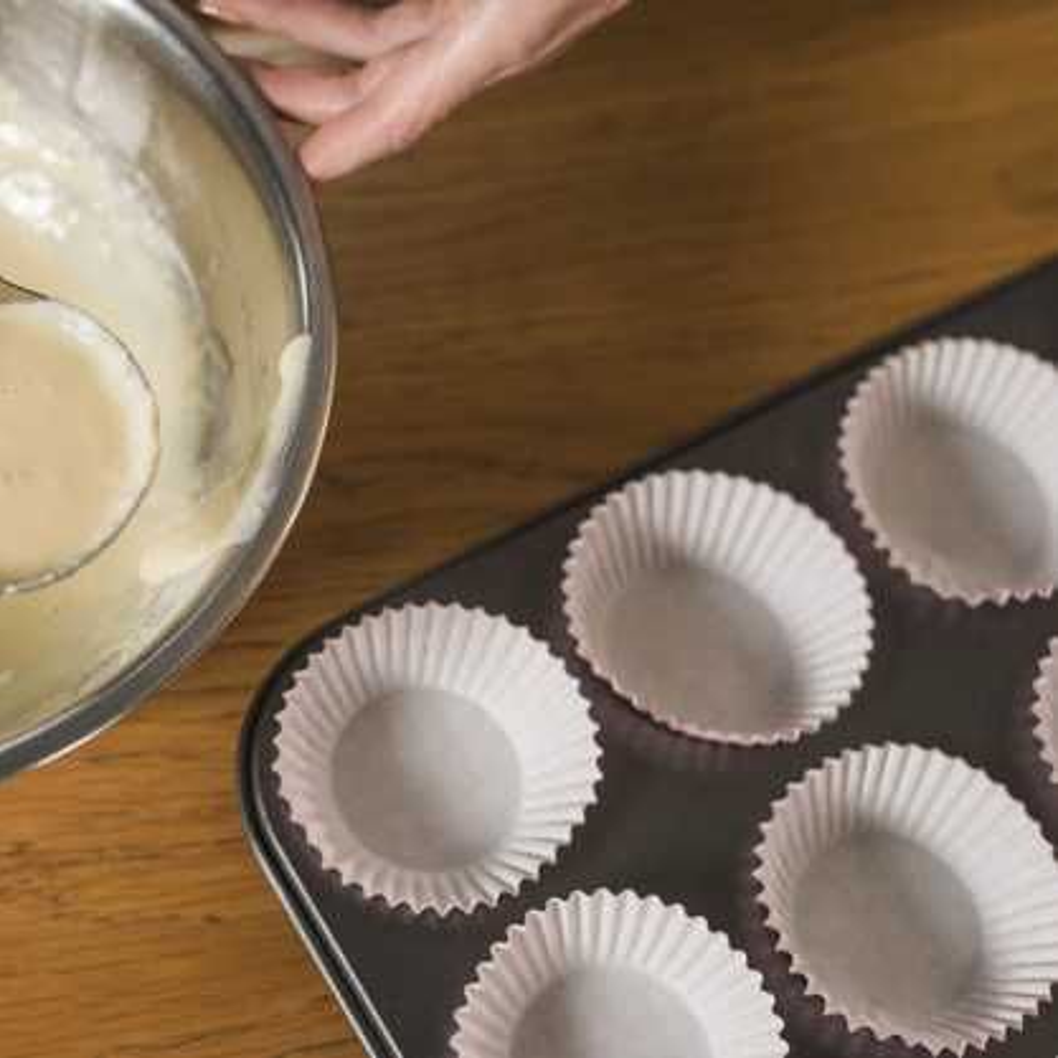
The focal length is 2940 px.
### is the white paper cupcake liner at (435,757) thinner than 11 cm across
yes

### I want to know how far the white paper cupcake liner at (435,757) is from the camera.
65.3 cm

